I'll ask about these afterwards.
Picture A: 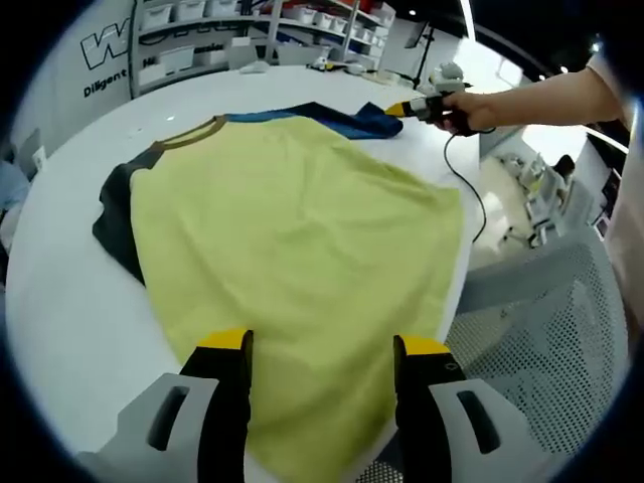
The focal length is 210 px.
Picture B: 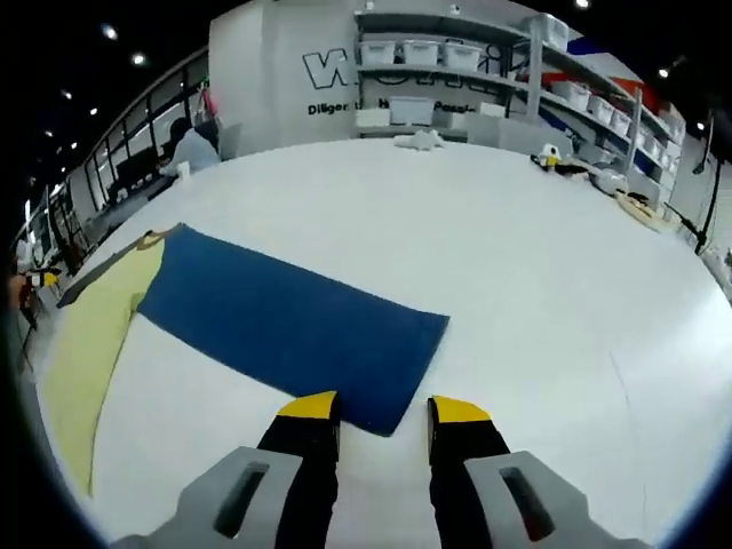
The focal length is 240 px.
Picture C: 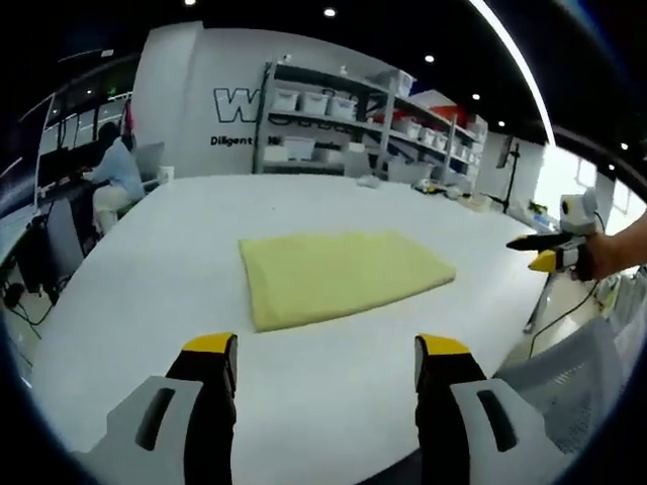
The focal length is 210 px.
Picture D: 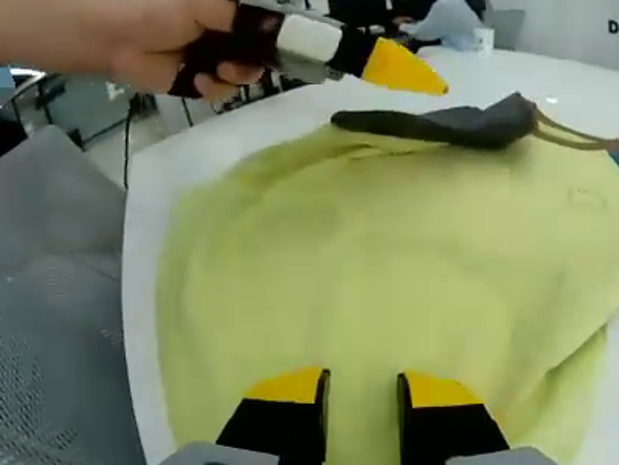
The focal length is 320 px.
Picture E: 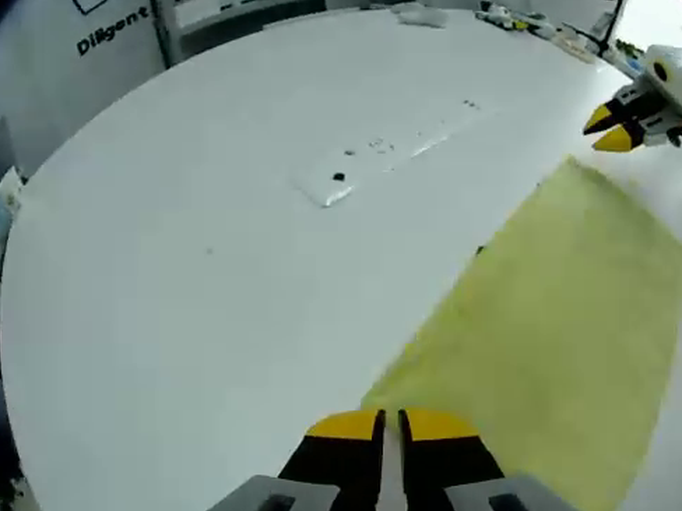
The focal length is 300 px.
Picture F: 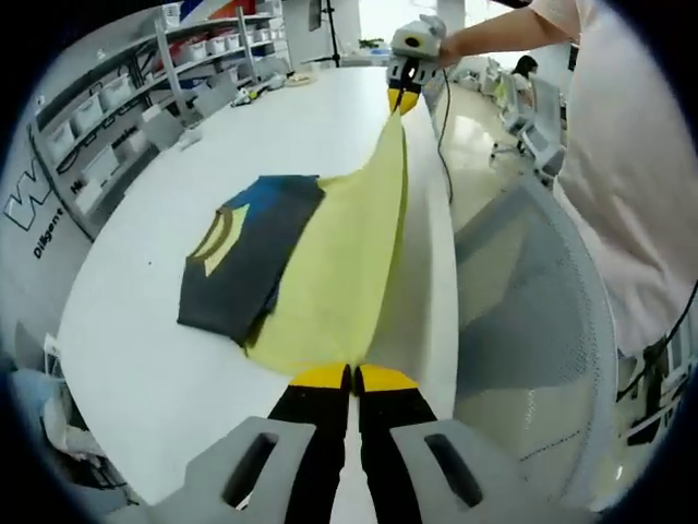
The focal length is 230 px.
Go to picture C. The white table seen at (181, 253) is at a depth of 32.2 centimeters.
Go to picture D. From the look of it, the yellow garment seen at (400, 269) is 17.1 centimeters from the camera.
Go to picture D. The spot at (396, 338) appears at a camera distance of 13.6 centimeters.
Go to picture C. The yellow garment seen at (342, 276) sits 33.7 centimeters from the camera.
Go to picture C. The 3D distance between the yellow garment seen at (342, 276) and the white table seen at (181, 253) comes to 28.9 centimeters.
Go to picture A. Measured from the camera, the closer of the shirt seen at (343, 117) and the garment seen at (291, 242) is the garment.
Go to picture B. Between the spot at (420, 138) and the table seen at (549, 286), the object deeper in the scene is the spot at (420, 138).
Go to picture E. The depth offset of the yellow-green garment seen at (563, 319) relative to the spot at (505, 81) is -22.6 centimeters.
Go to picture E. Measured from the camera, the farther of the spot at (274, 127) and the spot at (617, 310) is the spot at (274, 127).
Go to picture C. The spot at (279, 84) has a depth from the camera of 211.3 centimeters.
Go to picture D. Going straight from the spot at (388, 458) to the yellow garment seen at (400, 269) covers 10.2 centimeters.
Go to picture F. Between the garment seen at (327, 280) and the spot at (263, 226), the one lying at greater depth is the spot at (263, 226).
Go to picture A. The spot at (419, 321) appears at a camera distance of 15.2 centimeters.
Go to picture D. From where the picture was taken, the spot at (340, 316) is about 15.5 centimeters away.
